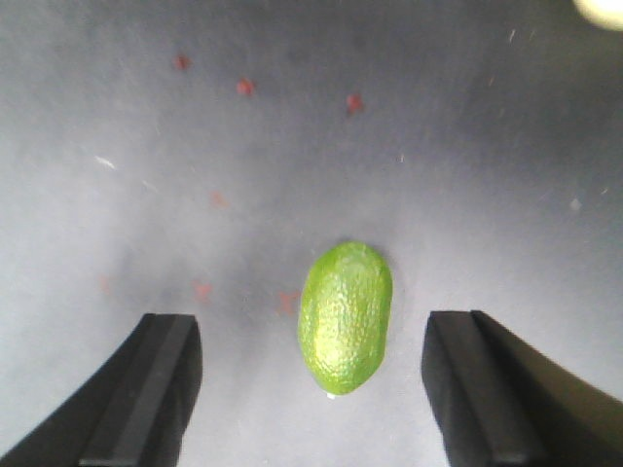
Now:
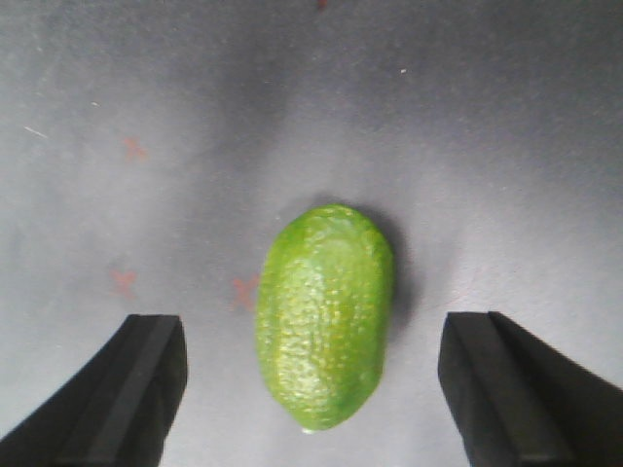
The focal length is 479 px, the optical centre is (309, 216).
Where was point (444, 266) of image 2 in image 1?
[427, 290]
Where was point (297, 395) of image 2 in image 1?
[327, 363]
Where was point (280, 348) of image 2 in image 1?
[318, 332]
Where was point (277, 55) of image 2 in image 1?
[319, 143]
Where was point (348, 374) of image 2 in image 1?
[362, 350]
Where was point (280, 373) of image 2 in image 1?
[317, 348]
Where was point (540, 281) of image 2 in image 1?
[494, 304]
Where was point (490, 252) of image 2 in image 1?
[459, 282]
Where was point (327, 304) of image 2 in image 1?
[349, 303]
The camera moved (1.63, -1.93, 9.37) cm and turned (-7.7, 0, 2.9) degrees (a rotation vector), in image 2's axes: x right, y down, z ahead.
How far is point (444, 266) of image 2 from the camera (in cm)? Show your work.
Match in image 1: (427, 290)
Lens distortion: small
Corrected for the turn = (427, 290) rotated by (7.7, 0, -2.9) degrees = (428, 219)
Parallax in y = 219 − 266 = -47 px
Pixels from centre = 219 − 216 = 3 px
Depth = (focal length × move down − pixels from centre × move ahead) ÷ parallax = (479 × (-1.93) − 3 × 9.37) ÷ (-47) = (-924.47 − 28.11) ÷ (-47) = -952.58 ÷ (-47) = 20.3 cm
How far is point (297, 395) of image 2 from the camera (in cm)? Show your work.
Match in image 1: (327, 363)
Lens distortion: small
Corrected for the turn = (327, 363) rotated by (7.7, 0, -2.9) degrees = (332, 294)
Parallax in y = 294 − 395 = -101 px
Pixels from centre = 294 − 216 = 78 px
Depth = (focal length × move down − pixels from centre × move ahead) ÷ parallax = (479 × (-1.93) − 78 × 9.37) ÷ (-101) = (-924.47 − 730.86) ÷ (-101) = -1655.33 ÷ (-101) = 16.4 cm
